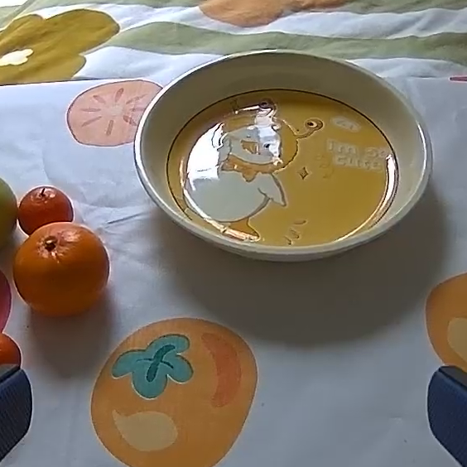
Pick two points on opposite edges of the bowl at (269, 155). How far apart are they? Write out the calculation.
Actual size ~ 19.8 cm
Edge pixels: (135, 155), (430, 155)
Apparent size = 430 - 135 = 295 px
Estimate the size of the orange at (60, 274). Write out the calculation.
Actual size ~ 5.5 cm
Edge pixels: (60, 222), (60, 315)
Apparent size = 315 - 222 = 93 px
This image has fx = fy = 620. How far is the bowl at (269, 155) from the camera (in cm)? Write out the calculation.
Distance = focal length * actual size / apparent size = 620 * 19.8 / 295 = 41.6 cm
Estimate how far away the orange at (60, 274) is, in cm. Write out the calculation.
Distance = focal length * actual size / apparent size = 620 * 5.5 / 93 = 36.7 cm
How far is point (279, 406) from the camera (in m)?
0.326
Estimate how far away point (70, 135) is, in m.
0.470
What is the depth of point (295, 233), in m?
0.392
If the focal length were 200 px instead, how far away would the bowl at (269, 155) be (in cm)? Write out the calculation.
Distance = focal length * actual size / apparent size = 200 * 19.8 / 295 = 13.4 cm
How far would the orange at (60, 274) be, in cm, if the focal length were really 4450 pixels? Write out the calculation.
Distance = focal length * actual size / apparent size = 4450 * 5.5 / 93 = 263.2 cm
